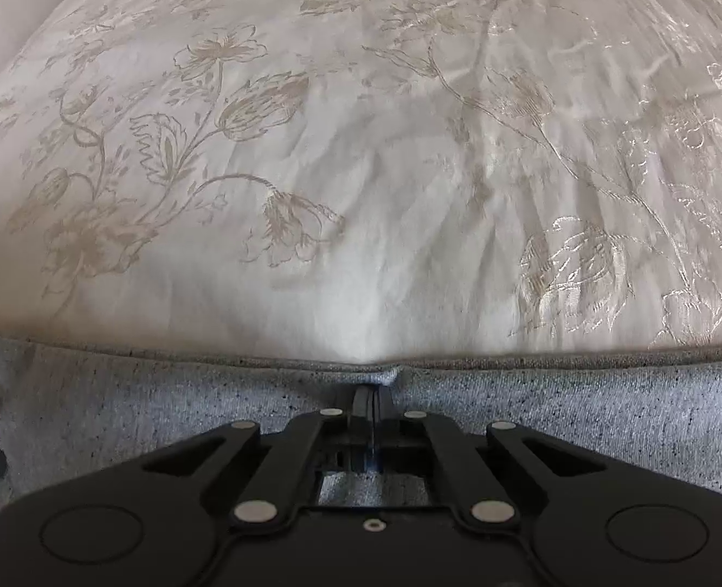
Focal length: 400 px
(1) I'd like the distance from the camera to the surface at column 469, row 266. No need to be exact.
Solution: 0.15 m.
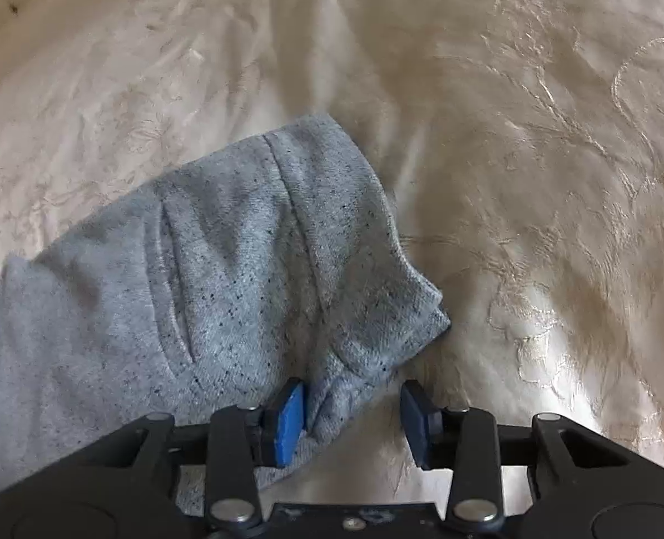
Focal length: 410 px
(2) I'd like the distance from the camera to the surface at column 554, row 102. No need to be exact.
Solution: 0.17 m.
